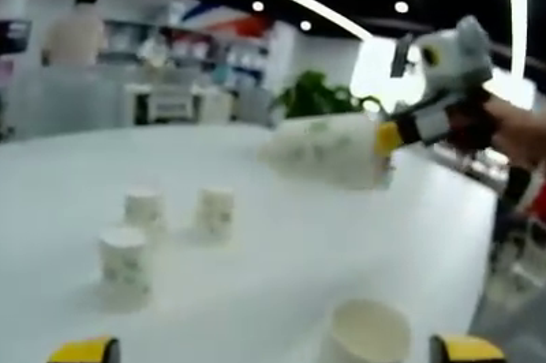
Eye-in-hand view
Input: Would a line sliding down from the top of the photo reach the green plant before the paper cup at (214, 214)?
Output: yes
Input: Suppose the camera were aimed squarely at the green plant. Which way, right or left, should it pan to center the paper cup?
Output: left
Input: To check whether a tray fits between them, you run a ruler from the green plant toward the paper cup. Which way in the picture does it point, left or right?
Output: left
